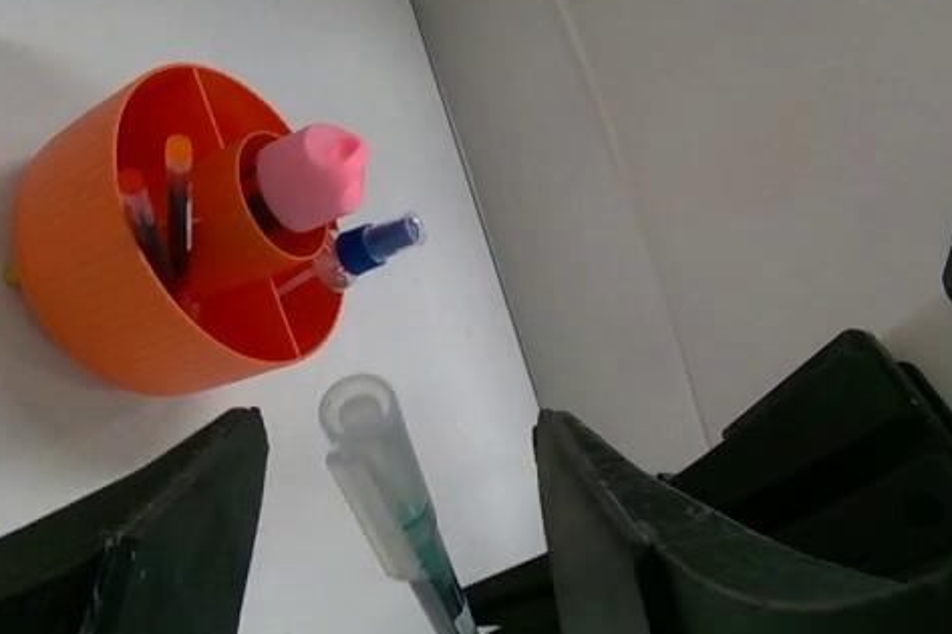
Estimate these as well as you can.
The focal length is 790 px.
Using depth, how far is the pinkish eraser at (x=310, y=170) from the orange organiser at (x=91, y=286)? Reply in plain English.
Straight line: 4.1 inches.
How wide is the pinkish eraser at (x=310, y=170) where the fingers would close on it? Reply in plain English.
Something like 1.9 inches.
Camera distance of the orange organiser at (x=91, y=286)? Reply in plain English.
The depth is 12.8 inches.
